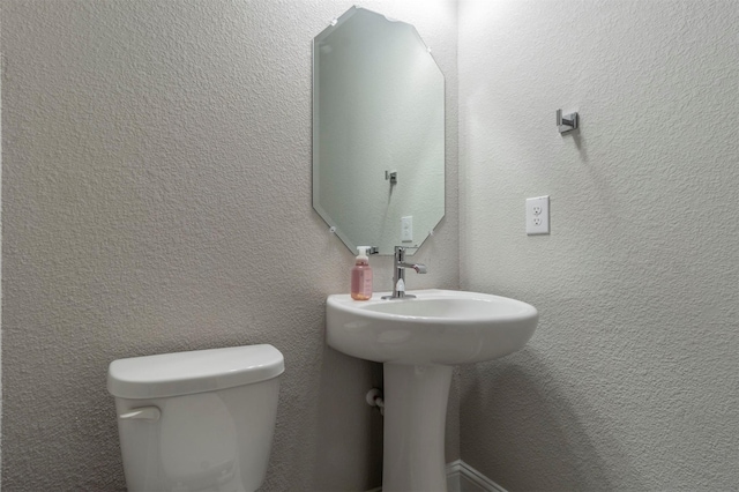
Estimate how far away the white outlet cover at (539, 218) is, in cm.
117.8
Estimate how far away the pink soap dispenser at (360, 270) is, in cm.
117.1
